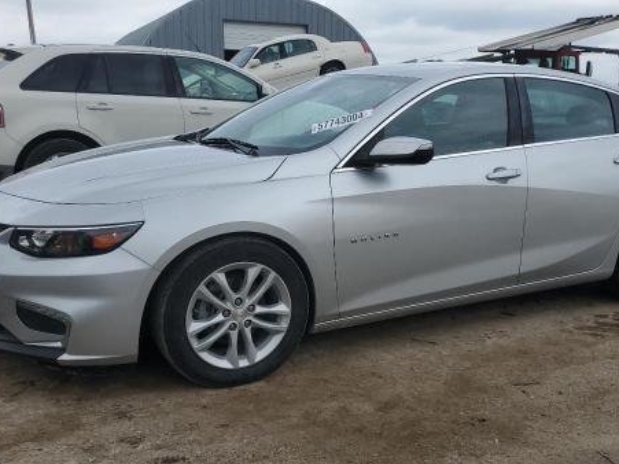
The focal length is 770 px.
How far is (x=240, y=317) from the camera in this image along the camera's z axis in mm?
3603

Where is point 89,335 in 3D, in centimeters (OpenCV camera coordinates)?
(-94, 45, 334)

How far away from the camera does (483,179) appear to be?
4193 mm

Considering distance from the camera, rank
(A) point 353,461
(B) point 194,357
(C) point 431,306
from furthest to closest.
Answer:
1. (C) point 431,306
2. (B) point 194,357
3. (A) point 353,461

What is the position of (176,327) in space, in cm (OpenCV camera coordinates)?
(-59, 43, 345)

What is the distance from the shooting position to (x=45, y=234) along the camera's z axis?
3.40 metres

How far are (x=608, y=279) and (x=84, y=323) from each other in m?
3.36

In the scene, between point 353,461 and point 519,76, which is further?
point 519,76

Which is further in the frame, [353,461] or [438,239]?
[438,239]

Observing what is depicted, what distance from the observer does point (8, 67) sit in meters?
7.38

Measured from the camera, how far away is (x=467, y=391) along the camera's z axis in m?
3.63

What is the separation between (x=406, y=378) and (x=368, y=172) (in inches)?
41.1

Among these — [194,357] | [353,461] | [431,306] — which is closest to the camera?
[353,461]

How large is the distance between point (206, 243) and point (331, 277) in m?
0.66

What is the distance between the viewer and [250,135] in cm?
440

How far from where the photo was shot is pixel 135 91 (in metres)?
7.80

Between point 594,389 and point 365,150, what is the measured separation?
5.31 ft

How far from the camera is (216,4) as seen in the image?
29.5 metres

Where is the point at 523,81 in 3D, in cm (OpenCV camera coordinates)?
(126, -88, 454)

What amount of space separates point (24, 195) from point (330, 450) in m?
1.91

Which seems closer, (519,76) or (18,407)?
(18,407)

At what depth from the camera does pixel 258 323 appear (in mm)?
3658

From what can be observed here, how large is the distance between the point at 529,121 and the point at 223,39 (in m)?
26.7
